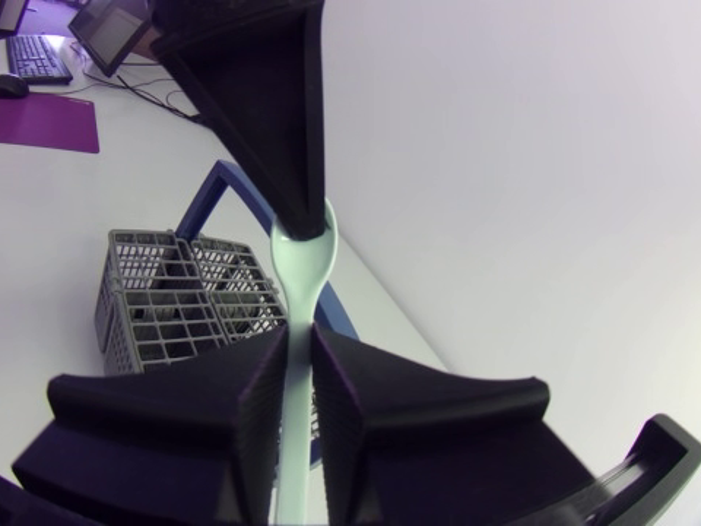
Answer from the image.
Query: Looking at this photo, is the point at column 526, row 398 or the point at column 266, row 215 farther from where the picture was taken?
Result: the point at column 266, row 215
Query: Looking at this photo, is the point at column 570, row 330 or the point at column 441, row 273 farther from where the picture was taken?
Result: the point at column 441, row 273
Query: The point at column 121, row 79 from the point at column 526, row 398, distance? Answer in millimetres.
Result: 1037mm
